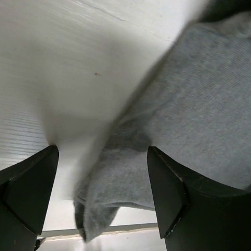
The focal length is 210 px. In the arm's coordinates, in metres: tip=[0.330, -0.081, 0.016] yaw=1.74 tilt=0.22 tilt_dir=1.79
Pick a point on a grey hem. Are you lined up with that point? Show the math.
Grey hem: at (107, 198)
Spot straight below the gripper: (100, 143)
Gap right in the image ≈ 0.002 m
Gap up in the image ≈ -0.071 m
Image right, in the arm's axes = (cos(yaw), sin(yaw)) = (cos(1.74), sin(1.74)) = (-0.168, 0.986)
Image up, in the arm's axes = (-sin(yaw), cos(yaw)) = (-0.986, -0.168)
Move = gap right * image right + gap up * image up = 0.002 * (-0.168, 0.986) + (-0.071) * (-0.986, -0.168) = (0.070, 0.014) m
New position = tip + move = (0.330, -0.081) + (0.070, 0.014) = (0.400, -0.067) m
Length of the move = sqrt(0.070^2 + 0.014^2) = 0.071 m
Lined up (within 0.02 m)? 0.071 >= 0.02, so no
